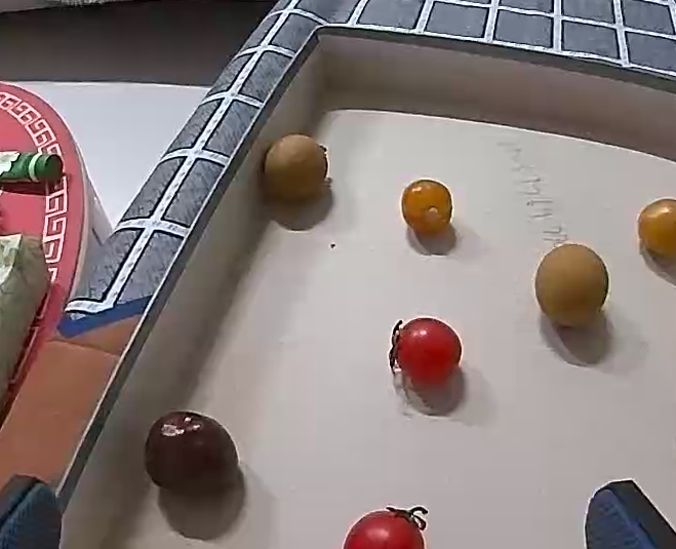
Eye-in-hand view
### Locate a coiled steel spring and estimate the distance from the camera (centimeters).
Not in the image

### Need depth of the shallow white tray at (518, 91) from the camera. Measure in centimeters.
27.2

